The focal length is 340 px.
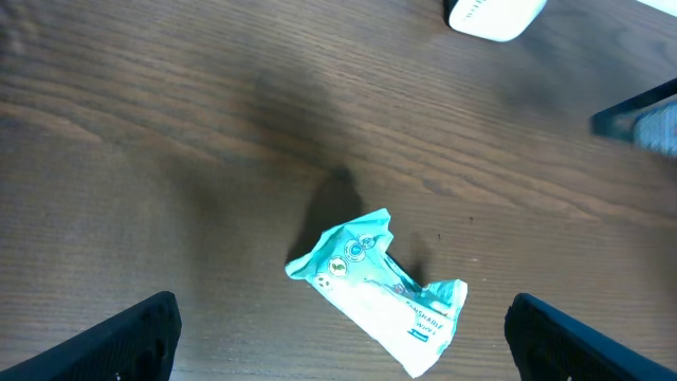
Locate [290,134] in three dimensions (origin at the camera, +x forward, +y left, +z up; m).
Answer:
(0.268, 0.040, 0.044)

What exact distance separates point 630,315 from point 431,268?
22.1 cm

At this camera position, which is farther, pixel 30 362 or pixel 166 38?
pixel 166 38

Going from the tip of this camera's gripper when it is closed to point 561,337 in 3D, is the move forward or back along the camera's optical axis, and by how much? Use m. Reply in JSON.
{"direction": "back", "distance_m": 0.022}

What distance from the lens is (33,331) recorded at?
188 mm

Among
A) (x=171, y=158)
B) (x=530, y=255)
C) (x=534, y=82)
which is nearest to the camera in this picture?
(x=171, y=158)

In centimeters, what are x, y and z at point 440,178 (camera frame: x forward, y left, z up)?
(30.1, -8.6, 1.1)

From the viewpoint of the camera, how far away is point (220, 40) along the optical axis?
10.70 inches

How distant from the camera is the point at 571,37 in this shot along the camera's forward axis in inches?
16.47

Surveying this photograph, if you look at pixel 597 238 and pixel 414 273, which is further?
pixel 597 238

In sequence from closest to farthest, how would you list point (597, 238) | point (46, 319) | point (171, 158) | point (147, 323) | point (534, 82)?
1. point (147, 323)
2. point (46, 319)
3. point (171, 158)
4. point (597, 238)
5. point (534, 82)

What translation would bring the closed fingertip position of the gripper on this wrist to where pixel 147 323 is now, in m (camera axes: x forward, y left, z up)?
(-0.010, 0.047, 0.001)

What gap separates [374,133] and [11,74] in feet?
0.830

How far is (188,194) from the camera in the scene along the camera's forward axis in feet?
0.764

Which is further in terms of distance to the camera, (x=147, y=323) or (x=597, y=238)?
(x=597, y=238)

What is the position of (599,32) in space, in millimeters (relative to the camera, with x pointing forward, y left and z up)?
(440, -334, 206)

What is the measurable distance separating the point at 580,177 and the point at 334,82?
10.80 inches

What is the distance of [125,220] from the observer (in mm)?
217

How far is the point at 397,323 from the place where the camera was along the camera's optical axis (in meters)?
0.213

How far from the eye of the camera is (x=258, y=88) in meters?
0.271

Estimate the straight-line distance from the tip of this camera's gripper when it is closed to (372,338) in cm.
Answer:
16.8

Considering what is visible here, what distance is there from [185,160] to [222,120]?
41 mm

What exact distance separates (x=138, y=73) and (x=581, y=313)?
41.8 centimetres

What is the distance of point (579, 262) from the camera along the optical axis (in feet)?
1.063

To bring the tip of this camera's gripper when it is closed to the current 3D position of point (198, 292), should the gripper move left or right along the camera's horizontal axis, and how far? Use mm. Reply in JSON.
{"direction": "left", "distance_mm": 91}

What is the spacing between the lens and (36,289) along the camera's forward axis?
0.636 ft

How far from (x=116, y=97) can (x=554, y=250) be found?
0.384 m
